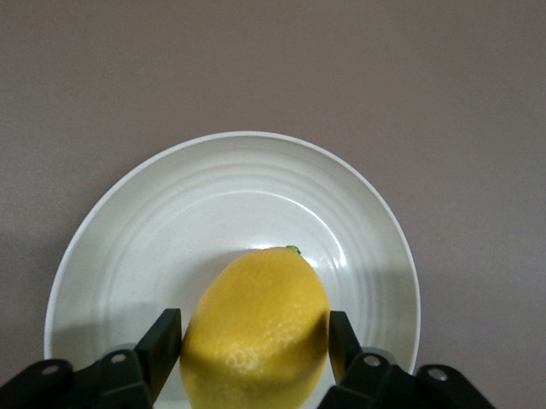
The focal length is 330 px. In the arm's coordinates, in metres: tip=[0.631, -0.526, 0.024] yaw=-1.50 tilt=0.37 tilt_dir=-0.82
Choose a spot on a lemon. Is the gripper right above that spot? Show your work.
Lemon: at (254, 344)
Where the gripper would land: (254, 333)
Offset right in the image ≈ -0.008 m
Offset up in the image ≈ 0.004 m
Image right, in the arm's axes = (cos(yaw), sin(yaw)) = (cos(-1.50), sin(-1.50)) = (0.071, -0.997)
Image up, in the arm's axes = (-sin(yaw), cos(yaw)) = (0.997, 0.071)
Move = offset right × image right + offset up × image up = -0.008 × (0.071, -0.997) + 0.004 × (0.997, 0.071) = (0.003, 0.008) m
Target = tip + move = (0.631, -0.526) + (0.003, 0.008) = (0.634, -0.518) m
Distance to move = √(0.003² + 0.008²) = 0.009 m
Lined up (within 0.02 m)? 0.009 < 0.02, so yes
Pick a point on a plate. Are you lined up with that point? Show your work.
Plate: at (218, 196)
Where the gripper would land: (254, 333)
Offset right in the image ≈ -0.016 m
Offset up in the image ≈ 0.071 m
Image right, in the arm's axes = (cos(yaw), sin(yaw)) = (cos(-1.50), sin(-1.50)) = (0.071, -0.997)
Image up, in the arm's axes = (-sin(yaw), cos(yaw)) = (0.997, 0.071)
Move = offset right × image right + offset up × image up = -0.016 × (0.071, -0.997) + 0.071 × (0.997, 0.071) = (0.070, 0.021) m
Target = tip + move = (0.631, -0.526) + (0.070, 0.021) = (0.701, -0.505) m
Distance to move = √(0.070² + 0.021²) = 0.073 m
Lined up (within 0.02 m)? 0.073 ≥ 0.02, so no
